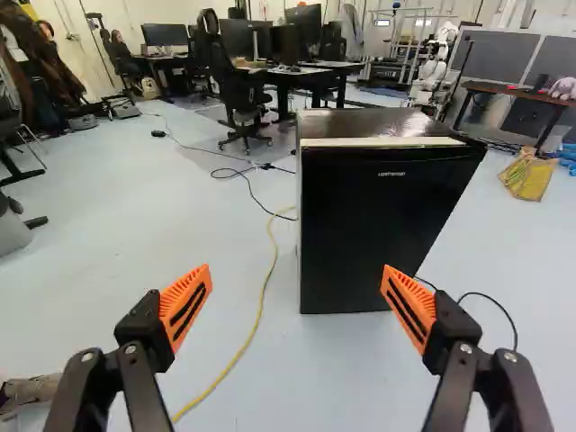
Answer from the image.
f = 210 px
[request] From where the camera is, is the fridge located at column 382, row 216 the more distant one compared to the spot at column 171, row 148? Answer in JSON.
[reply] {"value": false}
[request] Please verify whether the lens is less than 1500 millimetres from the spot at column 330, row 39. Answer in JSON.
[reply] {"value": false}
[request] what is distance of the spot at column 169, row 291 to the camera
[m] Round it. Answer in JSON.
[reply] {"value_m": 0.14}
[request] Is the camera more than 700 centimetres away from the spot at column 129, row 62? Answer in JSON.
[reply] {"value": false}
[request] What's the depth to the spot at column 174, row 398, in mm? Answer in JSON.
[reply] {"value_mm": 758}
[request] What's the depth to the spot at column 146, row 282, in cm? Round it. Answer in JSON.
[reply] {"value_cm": 114}
